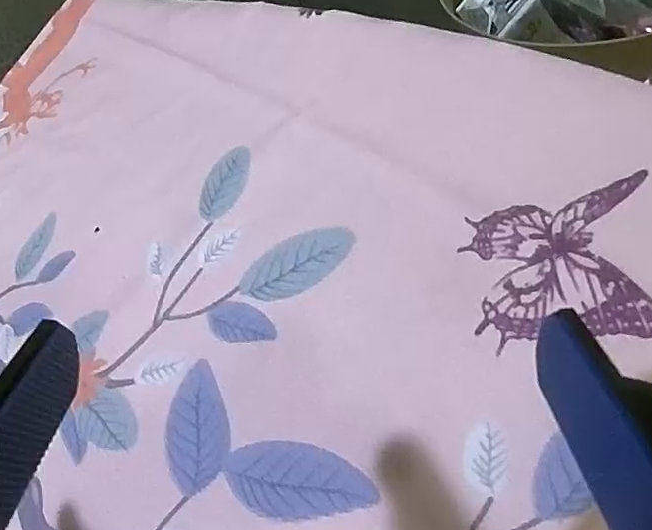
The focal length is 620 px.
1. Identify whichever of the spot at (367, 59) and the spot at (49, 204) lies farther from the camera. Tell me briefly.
That's the spot at (49, 204).
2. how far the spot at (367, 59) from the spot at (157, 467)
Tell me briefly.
That's roughly 0.200 m.
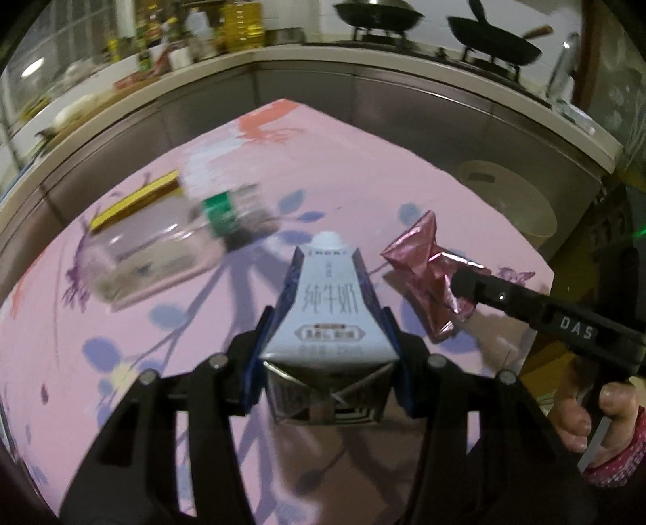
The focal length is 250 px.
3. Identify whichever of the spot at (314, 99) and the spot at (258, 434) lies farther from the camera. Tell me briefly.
That's the spot at (314, 99).
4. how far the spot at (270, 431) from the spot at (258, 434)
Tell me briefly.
That's roughly 0.010 m.
